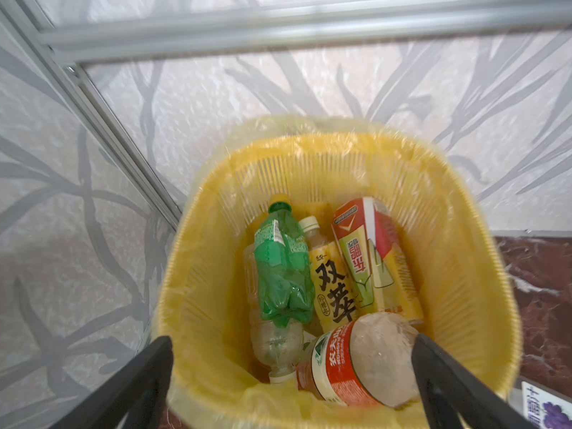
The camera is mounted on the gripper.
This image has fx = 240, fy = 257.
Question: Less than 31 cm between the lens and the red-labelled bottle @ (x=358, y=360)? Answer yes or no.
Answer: Yes.

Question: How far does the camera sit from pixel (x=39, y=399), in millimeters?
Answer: 339

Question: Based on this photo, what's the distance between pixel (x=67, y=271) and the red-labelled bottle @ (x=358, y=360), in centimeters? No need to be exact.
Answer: 43

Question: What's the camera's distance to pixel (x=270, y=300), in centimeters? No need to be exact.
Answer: 24

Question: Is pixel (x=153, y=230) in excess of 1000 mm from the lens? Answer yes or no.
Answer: No.

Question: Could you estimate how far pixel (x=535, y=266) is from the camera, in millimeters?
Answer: 454

